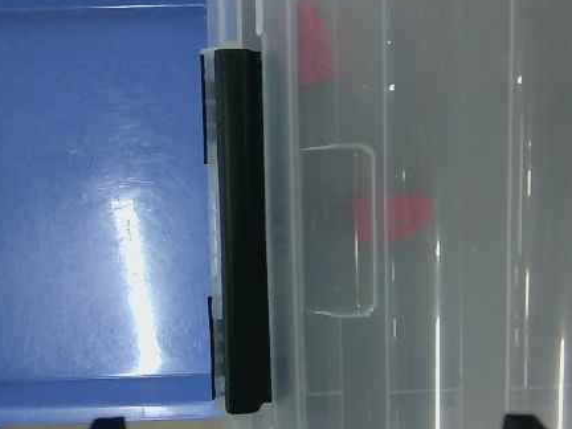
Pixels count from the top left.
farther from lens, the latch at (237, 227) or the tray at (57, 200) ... the tray
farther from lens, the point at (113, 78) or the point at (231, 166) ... the point at (113, 78)
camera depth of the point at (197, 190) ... 46.3 cm
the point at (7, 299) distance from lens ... 46.8 cm
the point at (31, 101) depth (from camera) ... 45.0 cm
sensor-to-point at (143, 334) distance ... 47.5 cm
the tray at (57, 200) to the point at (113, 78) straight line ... 10.1 cm
